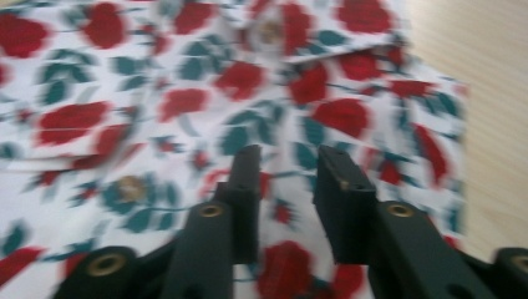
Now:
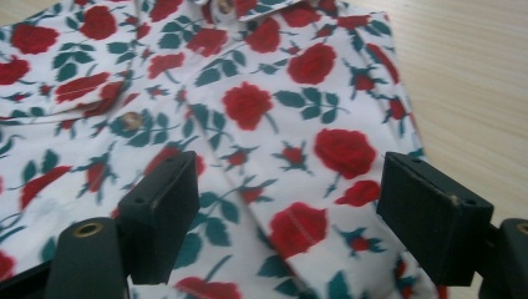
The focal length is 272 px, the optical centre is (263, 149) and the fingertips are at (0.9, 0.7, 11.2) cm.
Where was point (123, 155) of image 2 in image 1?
[115, 243]
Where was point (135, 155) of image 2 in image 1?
[130, 244]
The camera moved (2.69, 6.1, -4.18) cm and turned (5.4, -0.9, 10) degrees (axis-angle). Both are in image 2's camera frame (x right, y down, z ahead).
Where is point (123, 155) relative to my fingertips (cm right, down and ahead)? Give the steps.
In image 1: (115, 243)
Lens distortion: small
With the camera's turn undone = (115, 243) rotated by (-5.4, 0.9, -10) degrees = (136, 297)
Parallax in y = 297 − 155 = 142 px
Pixels from centre = 297 − 149 = 148 px
Depth = (focal length × move down − pixels from centre × move ahead) / parallax = (272 × 6.1 − 148 × (-4.18)) / 142 = (1659.2 − (-618.64)) / 142 = 2277.84 / 142 = 16.0 cm
Right of the camera = (x − centre x) × depth / focal length = (123 − 263) × 16.0 / 272 = -8.2 cm
Down from the camera = (y − centre y) × depth / focal length = (155 − 149) × 16.0 / 272 = 0.4 cm
Offset = (right, down, depth) − fingertips = (-8.2, 0.4, 16.0) − (0.9, 0.7, 11.2) = (-9.1, -0.3, 4.8) cm
Is that point where the fingertips would close? no
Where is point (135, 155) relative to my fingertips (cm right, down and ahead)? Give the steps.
In image 1: (130, 244)
Lens distortion: small
With the camera's turn undone = (130, 244) rotated by (-5.4, 0.9, -10) degrees = (151, 295)
Parallax in y = 295 − 155 = 140 px
Pixels from centre = 295 − 149 = 146 px
Depth = (focal length × move down − pixels from centre × move ahead) / parallax = (272 × 6.1 − 146 × (-4.18)) / 140 = (1659.2 − (-610.28)) / 140 = 2269.48 / 140 = 16.2 cm
Right of the camera = (x − centre x) × depth / focal length = (135 − 263) × 16.2 / 272 = -7.6 cm
Down from the camera = (y − centre y) × depth / focal length = (155 − 149) × 16.2 / 272 = 0.4 cm
Offset = (right, down, depth) − fingertips = (-7.6, 0.4, 16.2) − (0.9, 0.7, 11.2) = (-8.5, -0.3, 5.0) cm
Is that point where the fingertips would close? no
